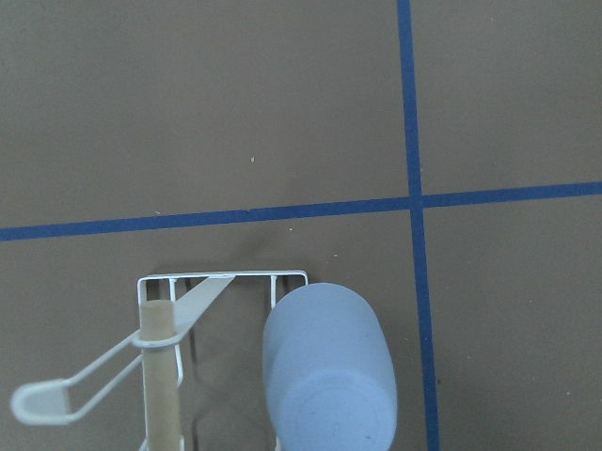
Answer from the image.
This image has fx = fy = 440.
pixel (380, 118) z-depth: 34.4 cm
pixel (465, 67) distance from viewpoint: 34.1 cm
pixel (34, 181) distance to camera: 35.1 cm
